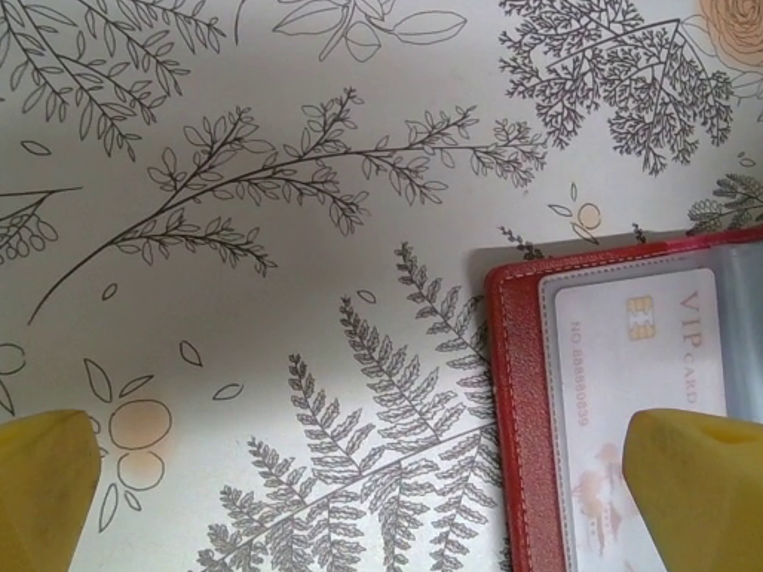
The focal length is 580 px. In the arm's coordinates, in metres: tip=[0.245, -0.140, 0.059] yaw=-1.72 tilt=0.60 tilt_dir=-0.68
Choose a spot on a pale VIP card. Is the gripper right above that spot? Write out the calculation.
Pale VIP card: at (634, 352)
Where the gripper would land: (318, 375)
Offset right in the picture ≈ 0.085 m
Offset up in the picture ≈ 0.001 m
Picture right, in the arm's axes = (cos(yaw), sin(yaw)) = (cos(-1.72), sin(-1.72)) = (-0.149, -0.989)
Picture up, in the arm's axes = (-sin(yaw), cos(yaw)) = (0.989, -0.149)
Move = offset right · picture right + offset up · picture up = 0.085 · (-0.149, -0.989) + 0.001 · (0.989, -0.149) = (-0.012, -0.084) m
Goal = tip + move = (0.245, -0.140) + (-0.012, -0.084) = (0.233, -0.224) m
Length of the move = √((-0.012)² + (-0.084)²) = 0.085 m
Lined up (within 0.02 m)? 0.085 ≥ 0.02, so no
